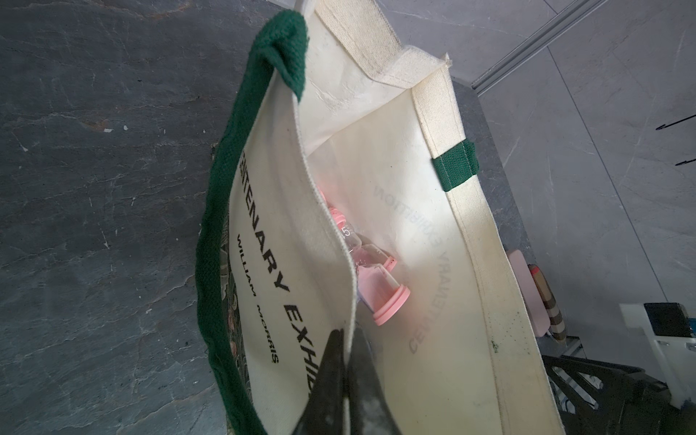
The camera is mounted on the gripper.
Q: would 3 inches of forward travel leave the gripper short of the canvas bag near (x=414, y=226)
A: Yes.
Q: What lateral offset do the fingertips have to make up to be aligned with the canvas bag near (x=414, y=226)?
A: To line the gripper up with the canvas bag near (x=414, y=226), it needs to move 7.1 centimetres to the right.
